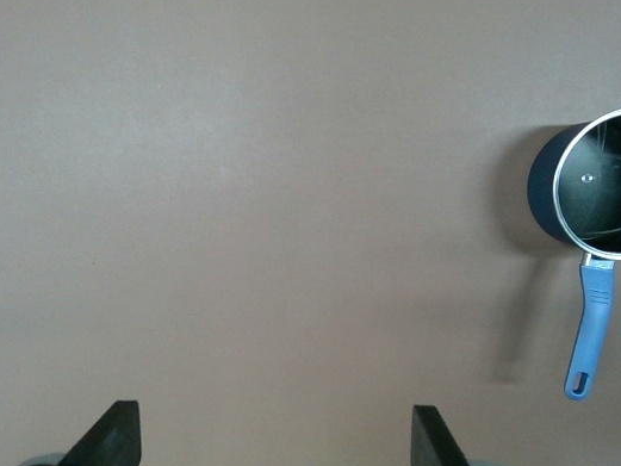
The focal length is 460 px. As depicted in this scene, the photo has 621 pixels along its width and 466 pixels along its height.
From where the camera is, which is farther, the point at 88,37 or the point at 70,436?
the point at 70,436

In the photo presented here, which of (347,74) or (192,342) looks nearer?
(347,74)

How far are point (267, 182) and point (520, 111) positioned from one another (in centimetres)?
33.8

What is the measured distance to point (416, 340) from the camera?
639 millimetres

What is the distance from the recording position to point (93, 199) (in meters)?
0.629

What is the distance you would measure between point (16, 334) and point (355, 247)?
1.665 feet

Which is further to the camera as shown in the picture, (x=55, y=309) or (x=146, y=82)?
(x=55, y=309)

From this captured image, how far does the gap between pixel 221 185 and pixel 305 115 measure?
14.5cm

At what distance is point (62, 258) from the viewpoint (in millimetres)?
641

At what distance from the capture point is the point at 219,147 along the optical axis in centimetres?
61.6

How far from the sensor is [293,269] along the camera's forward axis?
63.2 centimetres

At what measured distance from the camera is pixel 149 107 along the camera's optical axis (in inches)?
24.13

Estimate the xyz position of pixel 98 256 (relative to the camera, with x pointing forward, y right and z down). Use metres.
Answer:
(0.639, -0.297, 0.034)

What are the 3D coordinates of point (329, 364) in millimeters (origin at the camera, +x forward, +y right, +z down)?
(647, 27, 186)

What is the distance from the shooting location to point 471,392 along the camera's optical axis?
0.646m

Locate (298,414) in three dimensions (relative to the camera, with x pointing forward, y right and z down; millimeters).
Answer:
(657, -18, 264)

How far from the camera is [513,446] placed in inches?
25.75

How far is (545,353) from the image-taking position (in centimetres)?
63.6

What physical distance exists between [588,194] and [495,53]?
0.214 m

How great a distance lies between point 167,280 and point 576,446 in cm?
63.2

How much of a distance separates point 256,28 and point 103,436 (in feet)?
1.876
